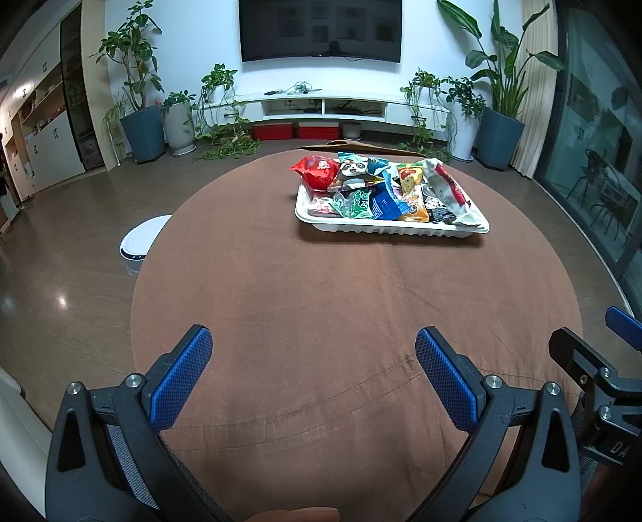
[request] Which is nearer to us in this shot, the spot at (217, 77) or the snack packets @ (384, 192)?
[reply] The snack packets @ (384, 192)
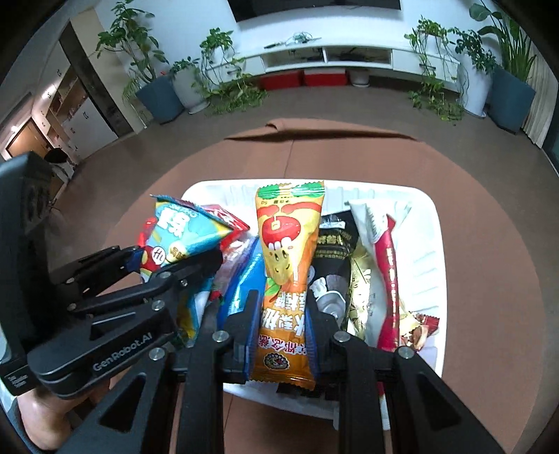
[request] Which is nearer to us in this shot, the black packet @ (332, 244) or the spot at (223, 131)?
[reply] The black packet @ (332, 244)
